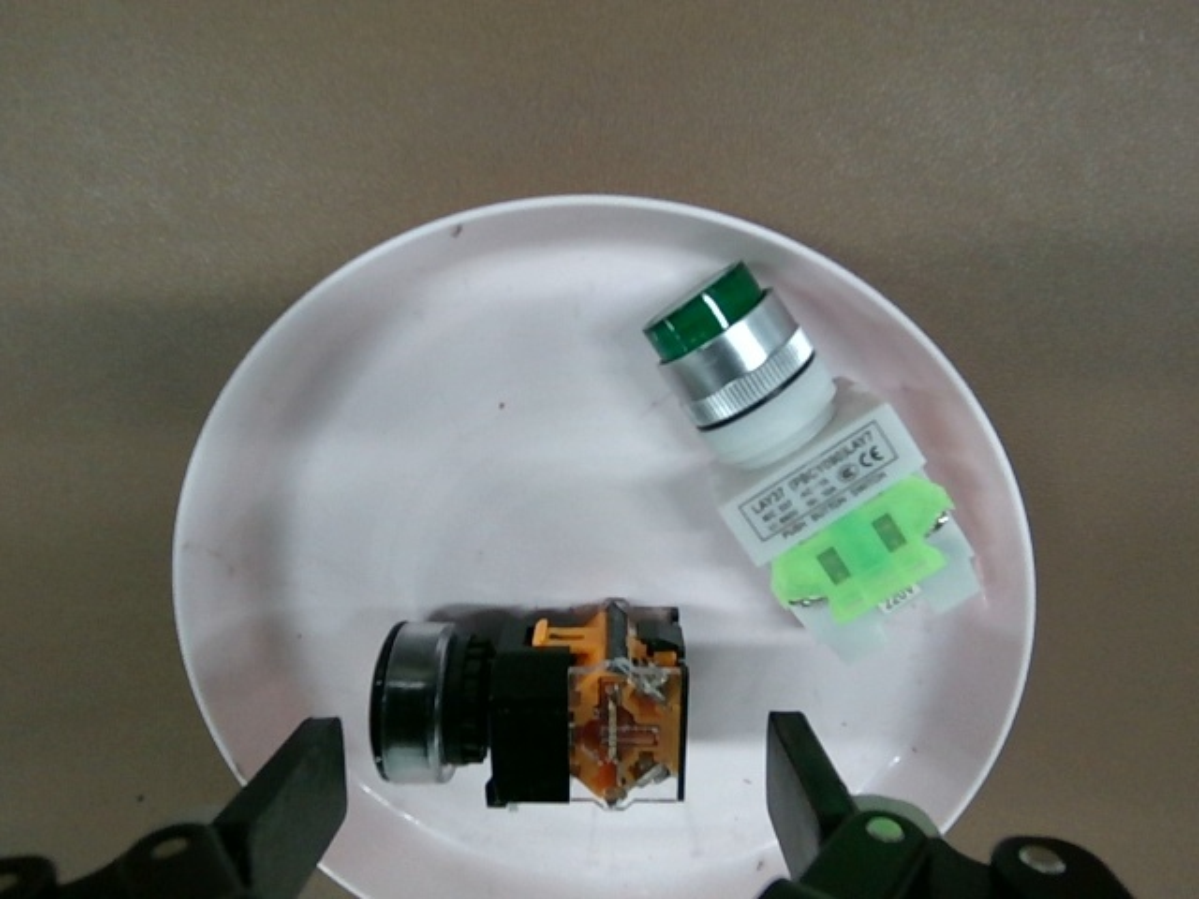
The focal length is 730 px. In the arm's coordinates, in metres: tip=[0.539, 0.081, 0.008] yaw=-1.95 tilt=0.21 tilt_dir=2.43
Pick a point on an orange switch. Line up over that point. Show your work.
Orange switch: pixel (542, 708)
Where the gripper would land: (559, 731)
Offset right in the image ≈ -0.002 m
Offset up in the image ≈ 0.013 m
Image right, in the arm's axes = (cos(yaw), sin(yaw)) = (cos(-1.95), sin(-1.95)) = (-0.370, -0.929)
Image up, in the arm's axes = (-sin(yaw), cos(yaw)) = (0.929, -0.370)
Move = offset right * image right + offset up * image up = -0.002 * (-0.370, -0.929) + 0.013 * (0.929, -0.370) = (0.013, -0.003) m
New position = tip + move = (0.539, 0.081) + (0.013, -0.003) = (0.552, 0.078) m
Distance to move = sqrt(0.013^2 + (-0.003)^2) = 0.013 m
Lined up before moving (within 0.02 m)? 0.013 < 0.02, so yes
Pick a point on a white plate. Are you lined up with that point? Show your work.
White plate: pixel (429, 411)
Where the gripper would land: (559, 731)
Offset right in the image ≈ -0.029 m
Offset up in the image ≈ 0.070 m
Image right, in the arm's axes = (cos(yaw), sin(yaw)) = (cos(-1.95), sin(-1.95)) = (-0.370, -0.929)
Image up, in the arm's axes = (-sin(yaw), cos(yaw)) = (0.929, -0.370)
Move = offset right * image right + offset up * image up = -0.029 * (-0.370, -0.929) + 0.070 * (0.929, -0.370) = (0.076, 0.001) m
New position = tip + move = (0.539, 0.081) + (0.076, 0.001) = (0.615, 0.082) m
Distance to move = sqrt(0.076^2 + 0.001^2) = 0.076 m
Lined up (within 0.02 m)? 0.076 >= 0.02, so no
